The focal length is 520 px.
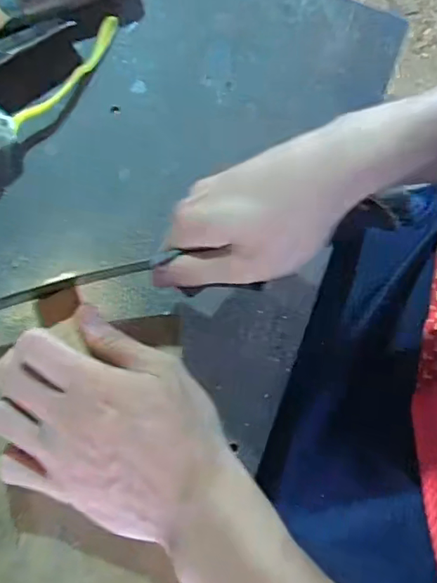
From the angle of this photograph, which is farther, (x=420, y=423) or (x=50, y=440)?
(x=420, y=423)

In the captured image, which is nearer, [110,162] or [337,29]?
[110,162]

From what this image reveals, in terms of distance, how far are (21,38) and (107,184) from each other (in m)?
0.14

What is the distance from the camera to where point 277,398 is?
35.7cm

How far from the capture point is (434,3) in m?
1.37

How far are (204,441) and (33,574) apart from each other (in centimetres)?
12.5

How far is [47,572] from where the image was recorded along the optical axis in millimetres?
301

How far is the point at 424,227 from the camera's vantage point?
1.360ft

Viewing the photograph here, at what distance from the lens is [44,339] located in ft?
0.92

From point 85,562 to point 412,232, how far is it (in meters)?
0.33

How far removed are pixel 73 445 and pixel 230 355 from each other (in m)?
0.12

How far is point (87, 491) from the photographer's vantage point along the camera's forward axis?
0.28 meters

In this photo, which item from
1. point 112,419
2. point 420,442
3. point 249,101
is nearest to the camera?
point 112,419

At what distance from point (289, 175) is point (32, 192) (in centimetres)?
19.9

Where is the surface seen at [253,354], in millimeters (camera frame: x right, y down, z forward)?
(24, 42, 362)

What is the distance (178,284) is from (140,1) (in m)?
0.26

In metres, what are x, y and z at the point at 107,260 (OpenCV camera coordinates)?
(-0.080, -0.022, 0.368)

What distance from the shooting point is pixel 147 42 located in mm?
406

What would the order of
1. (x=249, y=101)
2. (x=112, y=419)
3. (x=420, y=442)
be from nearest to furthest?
(x=112, y=419)
(x=420, y=442)
(x=249, y=101)

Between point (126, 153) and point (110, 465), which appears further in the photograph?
point (126, 153)

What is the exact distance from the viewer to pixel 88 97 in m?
0.39

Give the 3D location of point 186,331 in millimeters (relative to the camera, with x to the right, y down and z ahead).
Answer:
(-22, 27, 361)

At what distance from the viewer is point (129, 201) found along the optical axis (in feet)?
1.23
